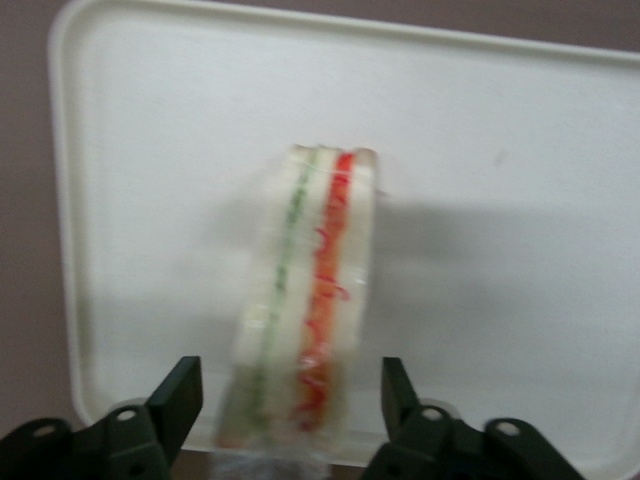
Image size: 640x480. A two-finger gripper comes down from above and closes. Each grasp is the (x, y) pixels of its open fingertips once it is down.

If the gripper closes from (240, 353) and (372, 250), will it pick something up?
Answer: No

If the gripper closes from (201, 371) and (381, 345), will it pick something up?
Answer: Yes

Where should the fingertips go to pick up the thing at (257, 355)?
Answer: [[214, 329], [390, 301]]

